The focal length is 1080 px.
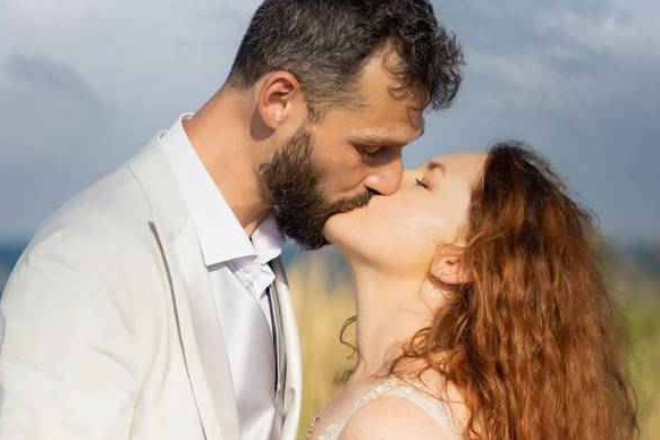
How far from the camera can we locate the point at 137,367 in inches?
94.5

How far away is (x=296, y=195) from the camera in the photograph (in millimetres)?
3004

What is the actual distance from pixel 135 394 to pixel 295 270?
554 centimetres

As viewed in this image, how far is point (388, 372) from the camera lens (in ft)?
9.43

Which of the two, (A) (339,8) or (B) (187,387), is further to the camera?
(A) (339,8)

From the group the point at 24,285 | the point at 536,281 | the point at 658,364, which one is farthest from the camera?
the point at 658,364

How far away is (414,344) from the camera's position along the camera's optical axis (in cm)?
291

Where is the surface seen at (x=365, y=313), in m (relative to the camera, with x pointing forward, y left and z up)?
(3.09, -0.10, -0.27)

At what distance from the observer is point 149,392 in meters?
2.44

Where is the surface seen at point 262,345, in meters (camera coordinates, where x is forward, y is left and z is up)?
(3.13, 0.20, -0.36)

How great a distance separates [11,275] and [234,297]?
2.62 ft

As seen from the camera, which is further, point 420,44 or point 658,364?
point 658,364

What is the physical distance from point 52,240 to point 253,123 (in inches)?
29.6

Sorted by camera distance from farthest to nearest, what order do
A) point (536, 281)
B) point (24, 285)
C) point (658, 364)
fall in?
1. point (658, 364)
2. point (536, 281)
3. point (24, 285)

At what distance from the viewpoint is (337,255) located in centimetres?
861

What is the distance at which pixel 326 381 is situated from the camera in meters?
6.22

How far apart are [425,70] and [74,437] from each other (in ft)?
4.75

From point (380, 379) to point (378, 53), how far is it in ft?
2.95

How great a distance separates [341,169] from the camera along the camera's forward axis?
3.03 meters

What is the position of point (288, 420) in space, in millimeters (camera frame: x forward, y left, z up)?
(3179, 122, -588)

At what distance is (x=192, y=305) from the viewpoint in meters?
2.57

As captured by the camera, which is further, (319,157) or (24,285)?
(319,157)

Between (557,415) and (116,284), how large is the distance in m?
1.20
